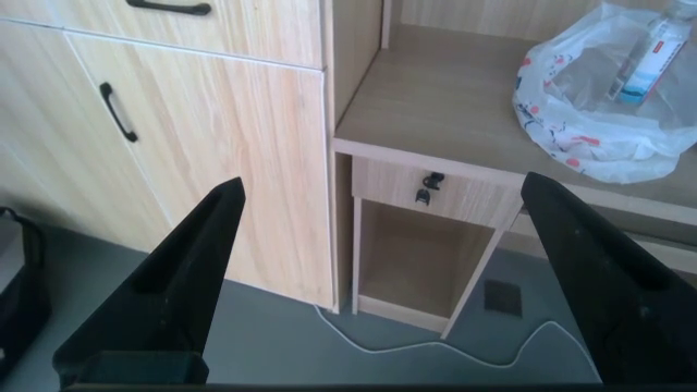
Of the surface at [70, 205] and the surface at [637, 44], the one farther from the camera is the surface at [70, 205].
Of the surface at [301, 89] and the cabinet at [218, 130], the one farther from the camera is the cabinet at [218, 130].
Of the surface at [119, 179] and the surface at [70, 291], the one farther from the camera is the surface at [70, 291].
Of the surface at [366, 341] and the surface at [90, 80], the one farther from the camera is the surface at [366, 341].
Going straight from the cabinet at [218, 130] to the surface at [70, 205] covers 28 inches.
